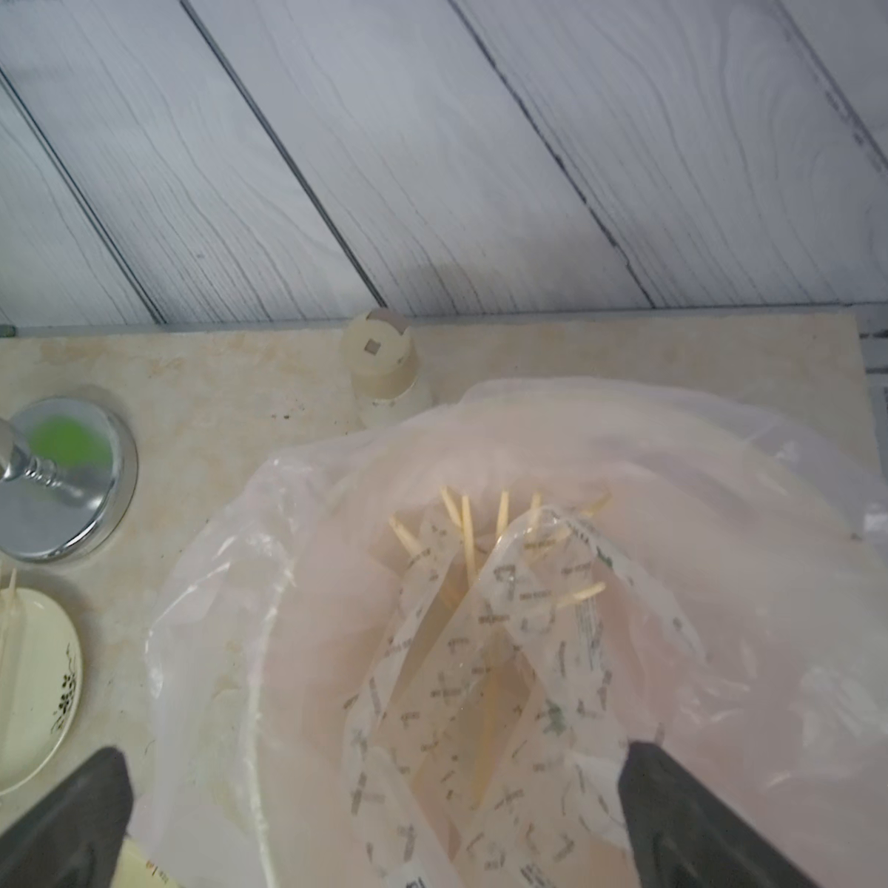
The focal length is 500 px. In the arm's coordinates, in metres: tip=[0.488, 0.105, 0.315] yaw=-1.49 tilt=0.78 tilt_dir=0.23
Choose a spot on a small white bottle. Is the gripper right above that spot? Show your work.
Small white bottle: at (378, 363)
Going straight down, the gripper lands at: (439, 670)
Gap right in the picture ≈ -0.030 m
Gap up in the picture ≈ 0.181 m
Picture right, in the arm's axes = (cos(yaw), sin(yaw)) = (cos(-1.49), sin(-1.49)) = (0.081, -0.997)
Picture up, in the arm's axes = (-sin(yaw), cos(yaw)) = (0.997, 0.081)
Move = gap right × picture right + gap up × picture up = -0.030 × (0.081, -0.997) + 0.181 × (0.997, 0.081) = (0.178, 0.045) m
Goal = tip + move = (0.488, 0.105) + (0.178, 0.045) = (0.666, 0.150) m
Distance to move = √(0.178² + 0.045²) = 0.184 m
Lined up (within 0.02 m)? 0.184 ≥ 0.02, so no
